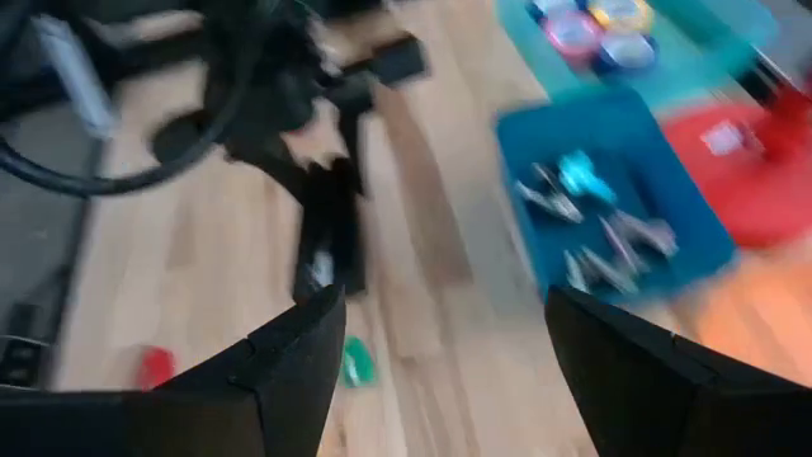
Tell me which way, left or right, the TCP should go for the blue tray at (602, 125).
right

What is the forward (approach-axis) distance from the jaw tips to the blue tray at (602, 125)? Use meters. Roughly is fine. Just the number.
0.31

